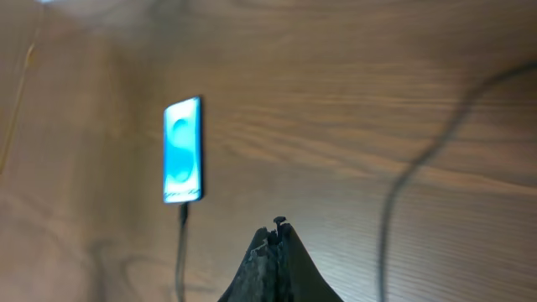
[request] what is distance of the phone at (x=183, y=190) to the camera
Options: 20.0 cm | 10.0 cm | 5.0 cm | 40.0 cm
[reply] 40.0 cm
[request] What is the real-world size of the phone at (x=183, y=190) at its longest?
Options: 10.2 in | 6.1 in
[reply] 6.1 in
